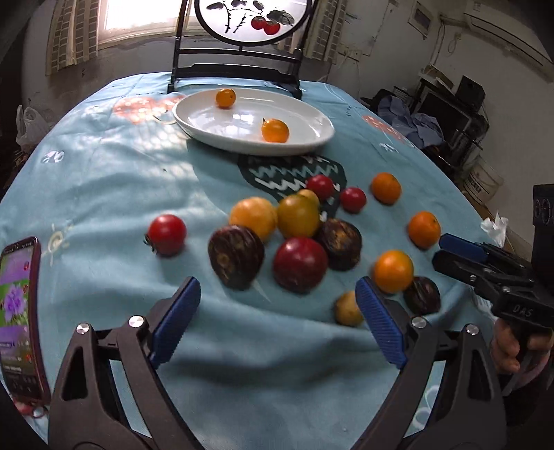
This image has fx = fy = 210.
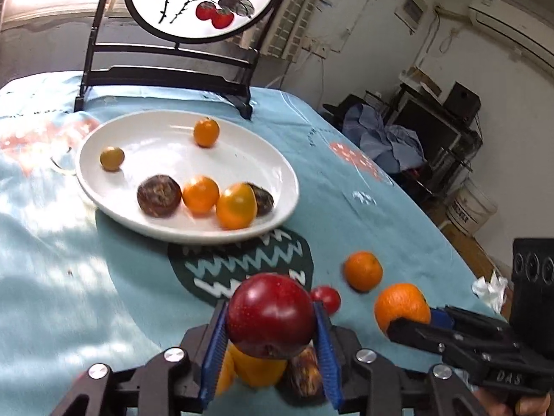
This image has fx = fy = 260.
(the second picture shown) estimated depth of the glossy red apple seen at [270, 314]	99 mm
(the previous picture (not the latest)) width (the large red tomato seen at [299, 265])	37 mm
